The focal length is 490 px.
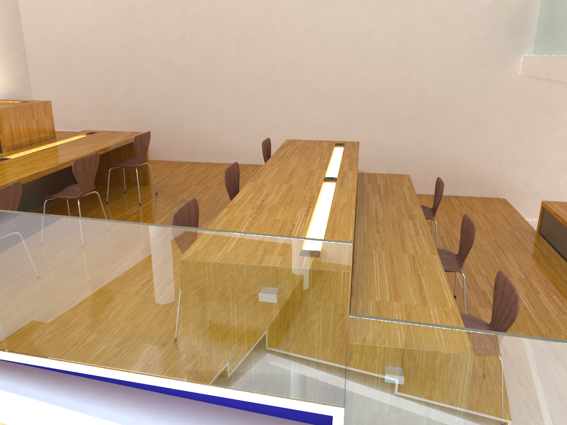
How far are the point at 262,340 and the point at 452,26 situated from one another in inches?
201

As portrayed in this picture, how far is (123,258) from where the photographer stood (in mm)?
2183

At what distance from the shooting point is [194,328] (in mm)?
2211

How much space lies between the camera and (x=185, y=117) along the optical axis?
6.73 m

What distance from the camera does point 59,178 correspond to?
5193 mm

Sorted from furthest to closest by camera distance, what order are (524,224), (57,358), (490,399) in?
(524,224) > (57,358) > (490,399)

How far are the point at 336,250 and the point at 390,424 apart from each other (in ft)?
2.71

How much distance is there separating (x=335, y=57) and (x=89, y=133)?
310 cm

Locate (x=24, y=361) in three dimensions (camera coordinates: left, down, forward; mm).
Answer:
(1327, 765, 2518)

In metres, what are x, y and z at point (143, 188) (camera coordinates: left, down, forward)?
(1.58, -0.27, 5.55)

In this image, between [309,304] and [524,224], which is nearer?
[309,304]

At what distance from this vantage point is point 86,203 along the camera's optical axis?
498cm

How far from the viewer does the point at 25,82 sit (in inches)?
208

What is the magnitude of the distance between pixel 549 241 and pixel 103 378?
14.1 ft

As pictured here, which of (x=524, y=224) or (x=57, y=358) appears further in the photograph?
(x=524, y=224)

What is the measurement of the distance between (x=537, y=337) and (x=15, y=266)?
2308 millimetres

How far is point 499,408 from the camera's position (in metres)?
1.98

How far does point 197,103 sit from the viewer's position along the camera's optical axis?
6.65 meters

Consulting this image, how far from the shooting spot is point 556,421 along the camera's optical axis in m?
1.94

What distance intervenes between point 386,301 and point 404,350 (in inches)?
18.8

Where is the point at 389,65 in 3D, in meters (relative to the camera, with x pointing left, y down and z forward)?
(-1.32, -1.83, 6.12)

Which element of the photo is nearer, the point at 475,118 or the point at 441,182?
the point at 441,182

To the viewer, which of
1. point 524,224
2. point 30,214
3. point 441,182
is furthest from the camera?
point 524,224
